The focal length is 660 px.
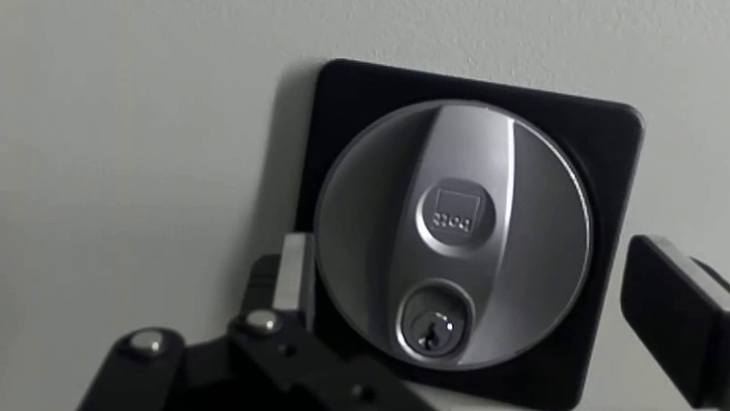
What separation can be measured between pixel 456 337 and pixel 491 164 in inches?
1.81

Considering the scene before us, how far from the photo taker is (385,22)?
0.18 meters

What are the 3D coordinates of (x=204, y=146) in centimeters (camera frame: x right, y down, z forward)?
(-4.7, -1.7, 19.1)

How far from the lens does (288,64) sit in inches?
7.24

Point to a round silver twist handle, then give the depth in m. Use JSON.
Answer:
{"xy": [454, 232], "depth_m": 0.173}

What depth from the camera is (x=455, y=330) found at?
0.575ft

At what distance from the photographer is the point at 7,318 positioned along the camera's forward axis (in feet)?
0.68

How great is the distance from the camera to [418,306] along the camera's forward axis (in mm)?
176

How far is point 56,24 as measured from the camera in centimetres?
19.0

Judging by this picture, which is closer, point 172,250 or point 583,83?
point 583,83

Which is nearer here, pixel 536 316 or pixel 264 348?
pixel 264 348

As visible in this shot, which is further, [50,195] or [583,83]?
[50,195]

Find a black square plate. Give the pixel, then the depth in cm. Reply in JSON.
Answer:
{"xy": [604, 125], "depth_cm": 17.4}

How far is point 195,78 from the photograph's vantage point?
0.19 meters

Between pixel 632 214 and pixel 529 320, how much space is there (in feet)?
0.13

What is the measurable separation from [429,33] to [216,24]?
0.197 ft

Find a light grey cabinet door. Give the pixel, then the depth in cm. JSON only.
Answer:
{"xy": [20, 125], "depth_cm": 19.6}

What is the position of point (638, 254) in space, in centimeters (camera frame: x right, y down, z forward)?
(6.5, 1.2, 16.1)

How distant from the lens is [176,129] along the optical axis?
191 mm

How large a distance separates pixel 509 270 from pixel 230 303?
0.08m
